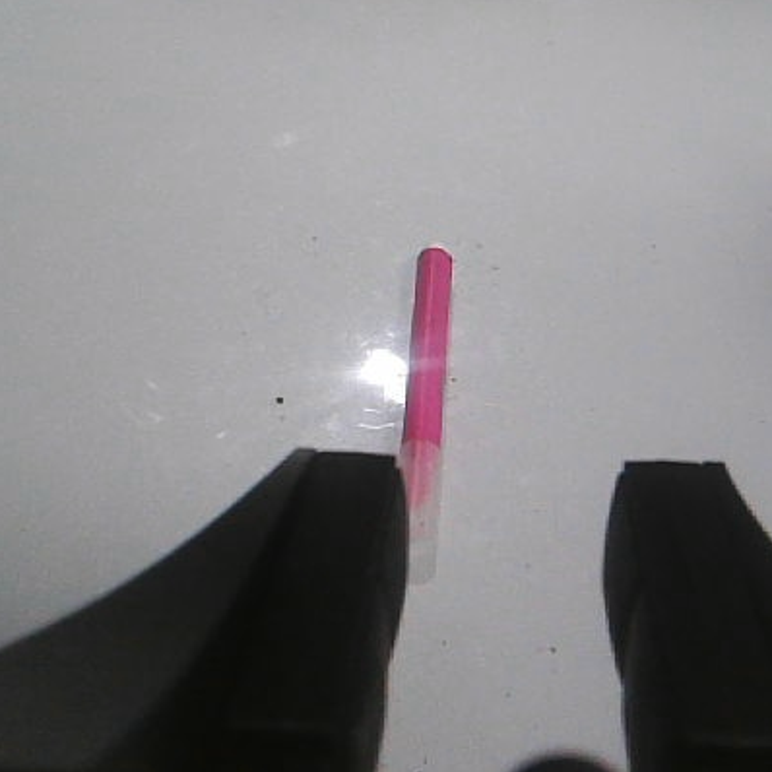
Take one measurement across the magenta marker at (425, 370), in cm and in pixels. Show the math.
Physical size ≈ 14.0 cm
Edge pixels: (413, 580), (433, 247)
Apparent size = √((433 − 413)² + (580 − 247)²) = 334 px
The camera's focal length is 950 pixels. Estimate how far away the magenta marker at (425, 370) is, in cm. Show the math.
Depth = focal length × physical size / apparent size = 950 × 14.0 / 334 = 39.8 cm
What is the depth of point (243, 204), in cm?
43.5
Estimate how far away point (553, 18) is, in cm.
52.5
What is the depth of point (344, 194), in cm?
44.2
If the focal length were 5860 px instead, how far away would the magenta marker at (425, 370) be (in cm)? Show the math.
Depth = focal length × physical size / apparent size = 5860 × 14.0 / 334 = 245.6 cm
